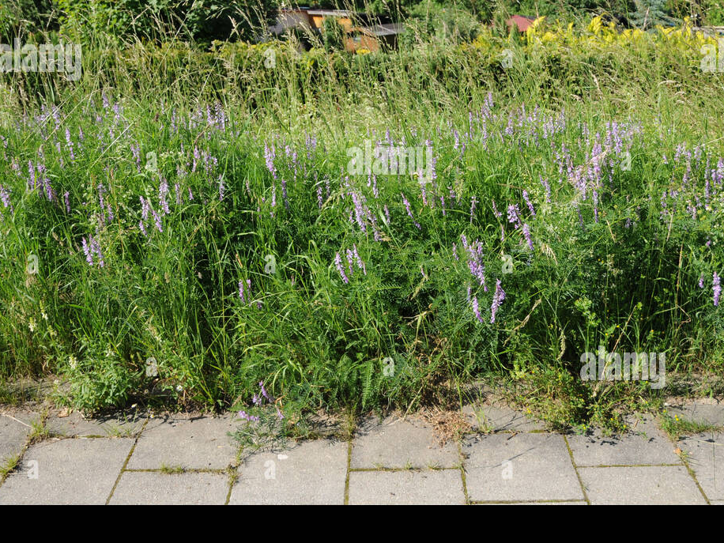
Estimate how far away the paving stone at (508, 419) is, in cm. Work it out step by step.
Opposite edges: (470, 421), (543, 423)
Real span ≈ 28.3 cm
Apparent span = √((543 − 470)² + (423 − 421)²) = 73 px
Focal length ≈ 700 px
Depth = focal length × real span ÷ apparent span = 700 × 28.3 ÷ 73 = 271.4 cm
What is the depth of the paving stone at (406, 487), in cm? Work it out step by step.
Opposite edges: (349, 487), (463, 487)
Real span ≈ 38.2 cm
Apparent span = 463 − 349 = 114 px
Depth = focal length × real span ÷ apparent span = 700 × 38.2 ÷ 114 = 234.6 cm
